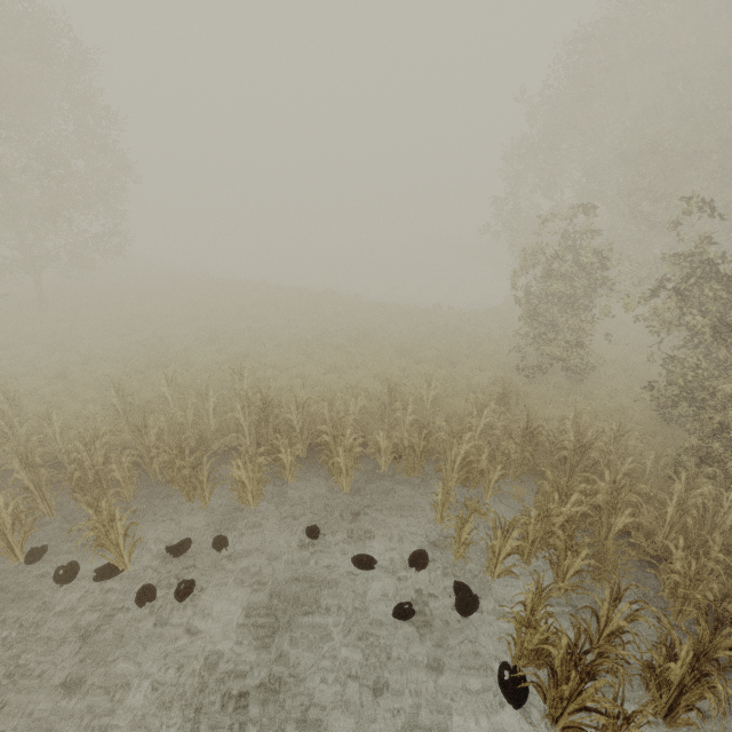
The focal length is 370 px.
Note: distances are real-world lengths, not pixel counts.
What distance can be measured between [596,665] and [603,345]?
49.3ft

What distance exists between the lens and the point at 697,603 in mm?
5574

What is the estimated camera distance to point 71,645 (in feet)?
18.1

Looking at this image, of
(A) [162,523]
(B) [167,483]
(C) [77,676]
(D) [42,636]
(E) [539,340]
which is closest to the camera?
(C) [77,676]

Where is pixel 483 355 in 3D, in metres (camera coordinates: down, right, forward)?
(-0.46, 4.95, 15.45)

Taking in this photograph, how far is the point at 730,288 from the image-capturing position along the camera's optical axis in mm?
7426

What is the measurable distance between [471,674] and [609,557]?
10.5ft

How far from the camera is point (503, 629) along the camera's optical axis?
5910 mm

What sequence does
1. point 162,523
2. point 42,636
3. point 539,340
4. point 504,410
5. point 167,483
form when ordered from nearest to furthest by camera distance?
point 42,636
point 162,523
point 167,483
point 504,410
point 539,340

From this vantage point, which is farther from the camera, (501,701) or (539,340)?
(539,340)

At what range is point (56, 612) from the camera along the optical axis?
19.5ft

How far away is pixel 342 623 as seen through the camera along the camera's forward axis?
5.93 m

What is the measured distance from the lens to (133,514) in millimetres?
7738

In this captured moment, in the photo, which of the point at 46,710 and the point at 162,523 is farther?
the point at 162,523

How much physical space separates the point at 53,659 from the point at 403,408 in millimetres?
7487

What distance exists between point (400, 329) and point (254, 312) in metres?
8.23

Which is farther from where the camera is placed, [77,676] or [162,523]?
[162,523]

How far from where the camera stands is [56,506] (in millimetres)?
7863

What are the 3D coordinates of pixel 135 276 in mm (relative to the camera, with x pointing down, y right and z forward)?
(-6551, -16815, 26703)

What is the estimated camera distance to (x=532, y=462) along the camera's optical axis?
840 cm

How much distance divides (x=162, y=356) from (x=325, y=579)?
1111 centimetres

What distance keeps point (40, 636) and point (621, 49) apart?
26.4m
